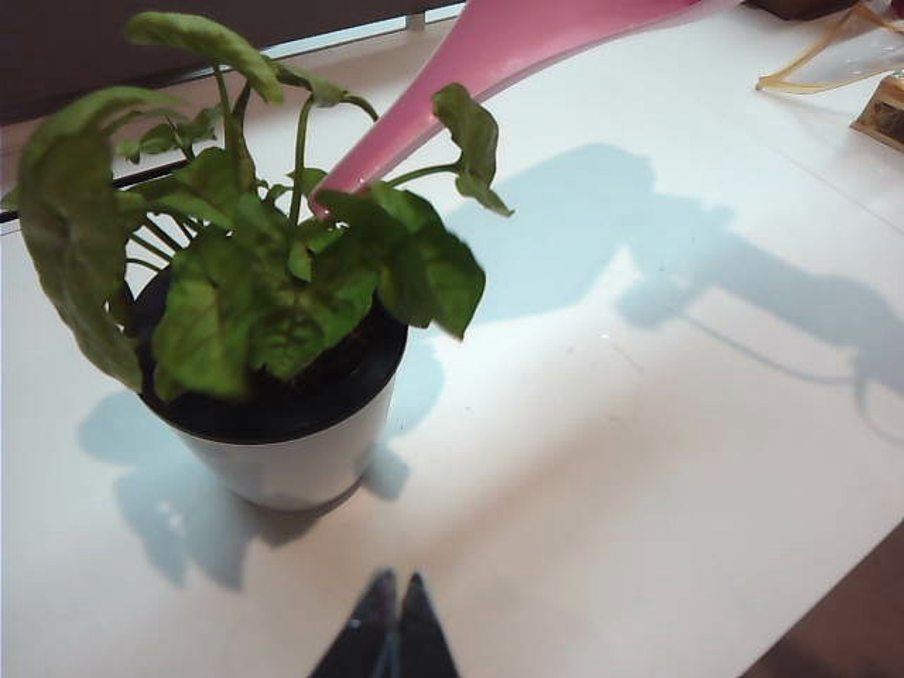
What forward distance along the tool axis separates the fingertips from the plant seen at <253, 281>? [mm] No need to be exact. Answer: 138 millimetres.
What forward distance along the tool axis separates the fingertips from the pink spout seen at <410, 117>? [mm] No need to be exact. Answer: 242 millimetres.
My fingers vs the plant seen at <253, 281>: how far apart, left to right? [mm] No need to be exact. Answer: 65 millimetres left.
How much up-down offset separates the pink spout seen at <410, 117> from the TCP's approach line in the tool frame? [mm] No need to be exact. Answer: 26 millimetres up.
